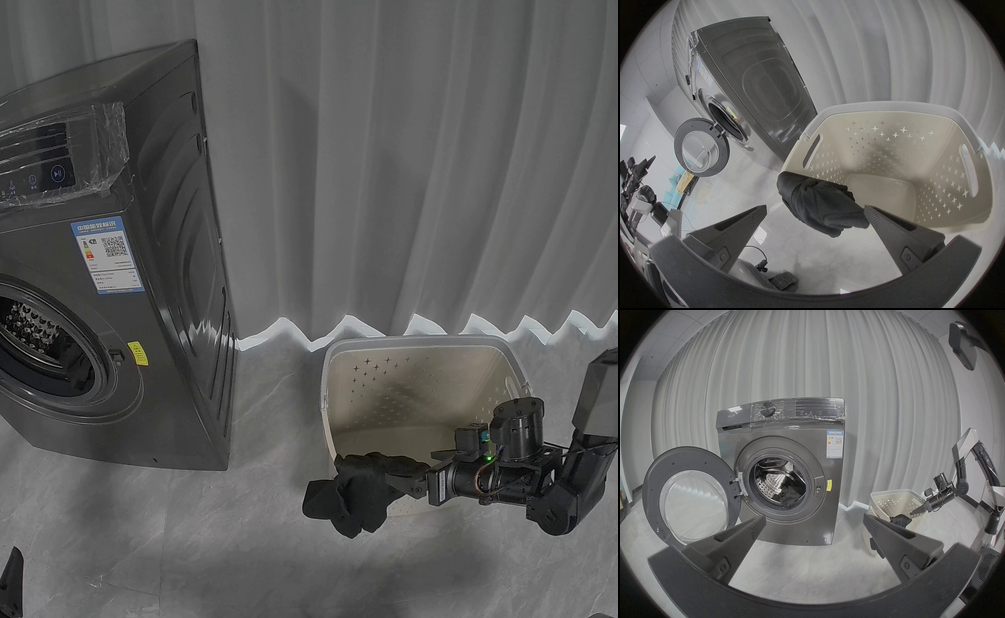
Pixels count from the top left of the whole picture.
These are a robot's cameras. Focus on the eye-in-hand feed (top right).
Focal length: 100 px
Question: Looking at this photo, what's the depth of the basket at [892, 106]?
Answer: 0.202 m

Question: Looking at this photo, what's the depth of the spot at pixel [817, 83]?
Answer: 0.529 m

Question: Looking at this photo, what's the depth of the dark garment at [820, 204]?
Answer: 0.128 m

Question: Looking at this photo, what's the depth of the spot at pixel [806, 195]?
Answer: 0.135 m

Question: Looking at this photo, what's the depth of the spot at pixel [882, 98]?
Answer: 0.424 m

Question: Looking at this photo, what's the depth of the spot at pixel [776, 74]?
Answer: 0.379 m

